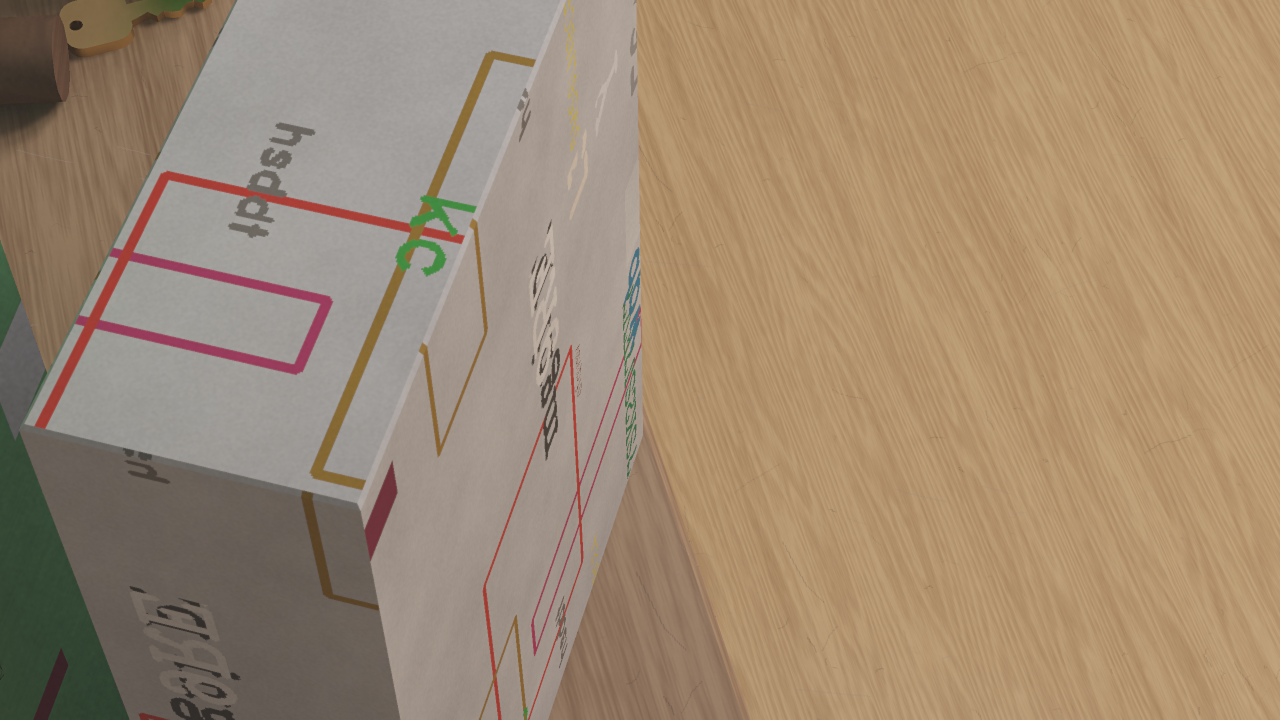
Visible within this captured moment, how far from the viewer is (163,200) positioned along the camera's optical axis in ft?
1.428

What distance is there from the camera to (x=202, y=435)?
40.7 centimetres

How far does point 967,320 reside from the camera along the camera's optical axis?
4.688 ft

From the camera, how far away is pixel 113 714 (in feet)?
1.884

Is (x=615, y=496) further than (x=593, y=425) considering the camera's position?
Yes

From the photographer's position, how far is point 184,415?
0.410 m

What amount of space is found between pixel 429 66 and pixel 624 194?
11.5 cm

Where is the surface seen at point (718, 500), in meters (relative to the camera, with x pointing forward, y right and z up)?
(1.362, 0.042, -0.076)

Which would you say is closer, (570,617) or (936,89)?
(570,617)

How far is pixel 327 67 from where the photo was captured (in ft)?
1.485

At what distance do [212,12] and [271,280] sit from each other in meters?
0.343

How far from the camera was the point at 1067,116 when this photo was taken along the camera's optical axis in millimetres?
1515

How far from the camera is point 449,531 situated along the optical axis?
464mm

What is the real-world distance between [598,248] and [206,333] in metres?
0.142

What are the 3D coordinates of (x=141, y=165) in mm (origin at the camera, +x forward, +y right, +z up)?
(716, -141, 55)

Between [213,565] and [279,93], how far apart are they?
8.5cm

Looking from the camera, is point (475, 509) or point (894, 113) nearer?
point (475, 509)

